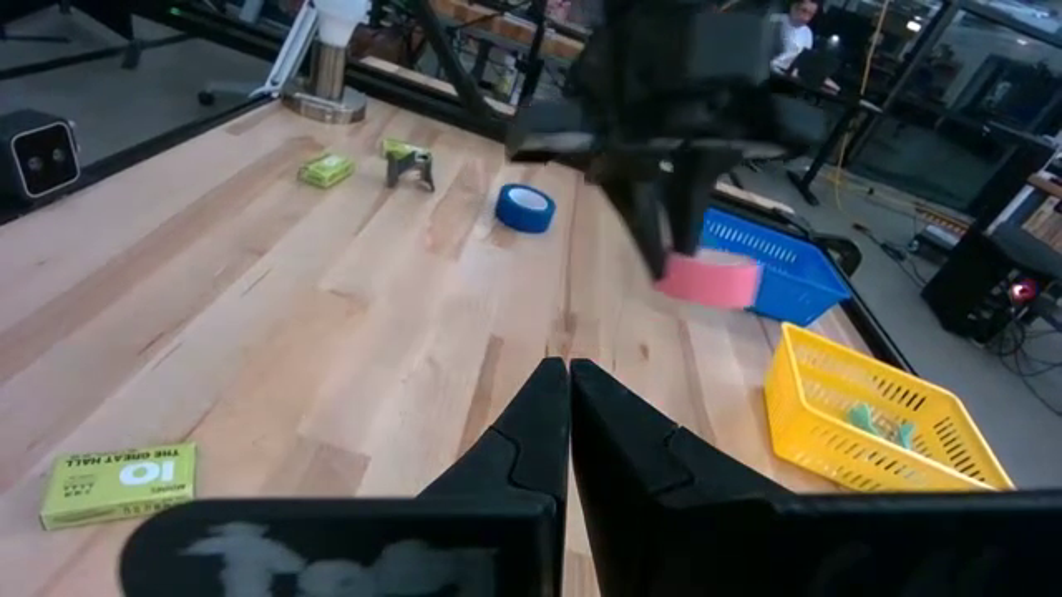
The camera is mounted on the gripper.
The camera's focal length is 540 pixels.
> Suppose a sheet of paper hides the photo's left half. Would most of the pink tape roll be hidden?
No.
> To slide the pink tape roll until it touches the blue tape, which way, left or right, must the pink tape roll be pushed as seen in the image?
Left.
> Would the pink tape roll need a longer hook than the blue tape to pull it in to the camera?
No.
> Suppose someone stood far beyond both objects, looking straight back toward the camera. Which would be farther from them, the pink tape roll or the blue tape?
The pink tape roll.
